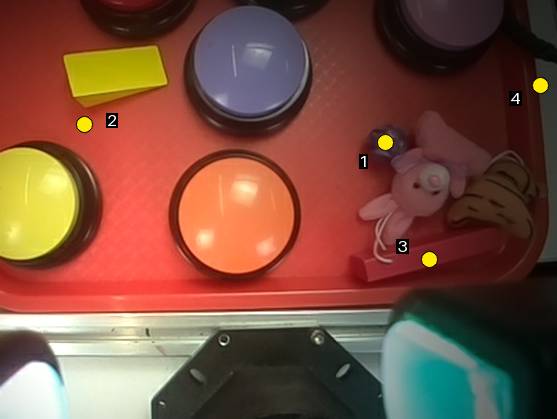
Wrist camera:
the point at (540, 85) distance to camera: 33 centimeters.
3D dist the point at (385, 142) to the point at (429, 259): 8 centimeters.
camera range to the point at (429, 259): 29 centimeters.
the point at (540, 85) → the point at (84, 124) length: 33 centimeters.
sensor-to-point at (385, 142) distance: 28 centimeters.
